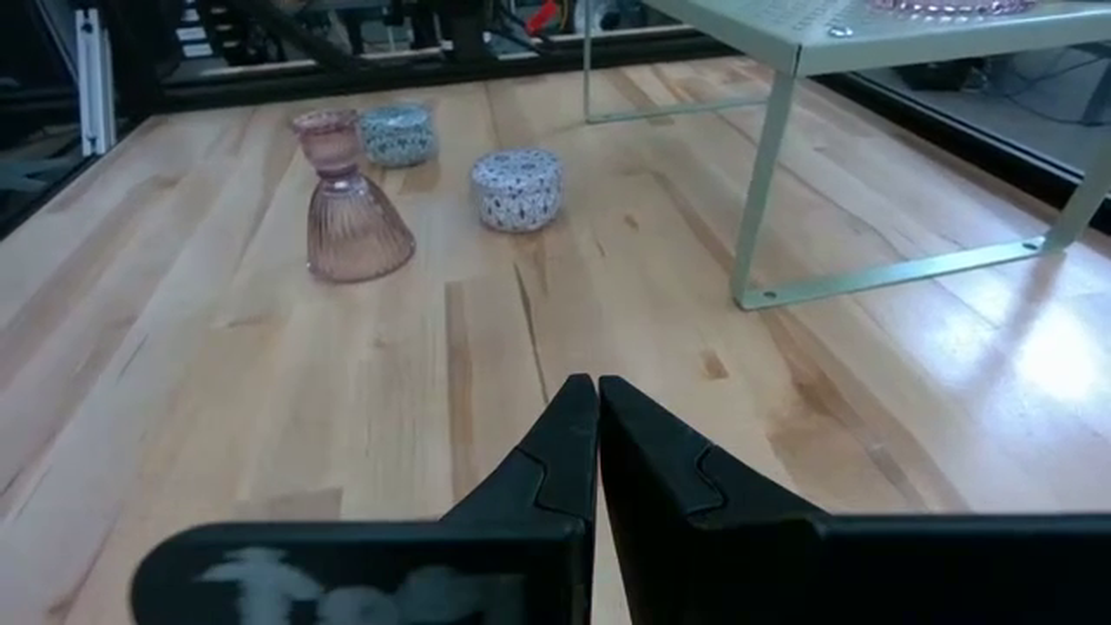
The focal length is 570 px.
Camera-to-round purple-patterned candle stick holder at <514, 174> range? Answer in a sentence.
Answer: The round purple-patterned candle stick holder at <514, 174> is at a depth of 14.3 inches.
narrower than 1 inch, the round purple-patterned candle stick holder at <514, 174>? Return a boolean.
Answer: false
